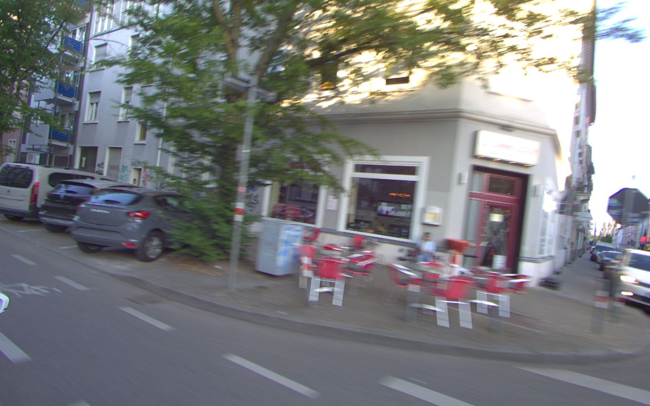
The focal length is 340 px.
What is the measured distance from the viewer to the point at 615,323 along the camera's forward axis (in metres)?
7.25

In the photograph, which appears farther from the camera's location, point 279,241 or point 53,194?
point 53,194

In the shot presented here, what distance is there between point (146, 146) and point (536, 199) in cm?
1772

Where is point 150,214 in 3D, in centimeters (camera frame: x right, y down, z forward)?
(-367, 25, 713)

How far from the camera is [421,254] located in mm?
9414

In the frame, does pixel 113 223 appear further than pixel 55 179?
No

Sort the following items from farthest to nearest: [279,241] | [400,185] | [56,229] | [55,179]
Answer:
1. [400,185]
2. [55,179]
3. [56,229]
4. [279,241]

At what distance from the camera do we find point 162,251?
8.41 metres

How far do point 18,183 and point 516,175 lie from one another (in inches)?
574

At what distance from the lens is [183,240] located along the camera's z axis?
6.48 metres

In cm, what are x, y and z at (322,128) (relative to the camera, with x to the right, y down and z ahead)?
(-5, -165, 786)

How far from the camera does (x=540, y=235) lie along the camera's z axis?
410 inches

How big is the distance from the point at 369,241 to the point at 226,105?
660 centimetres

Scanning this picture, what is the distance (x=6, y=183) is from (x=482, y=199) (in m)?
13.9

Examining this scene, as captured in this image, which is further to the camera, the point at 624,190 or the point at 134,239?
the point at 624,190

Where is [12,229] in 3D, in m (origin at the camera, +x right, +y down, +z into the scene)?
(-8.51, 0.68, 9.23)

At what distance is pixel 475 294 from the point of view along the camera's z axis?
7.71 m

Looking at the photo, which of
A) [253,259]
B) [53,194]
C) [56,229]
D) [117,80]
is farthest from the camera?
[56,229]

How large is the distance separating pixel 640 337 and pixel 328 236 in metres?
7.97

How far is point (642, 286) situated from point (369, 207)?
405 inches

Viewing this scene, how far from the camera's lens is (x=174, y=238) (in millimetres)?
6937

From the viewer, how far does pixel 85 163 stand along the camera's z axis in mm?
21622

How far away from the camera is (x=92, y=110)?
2199 cm
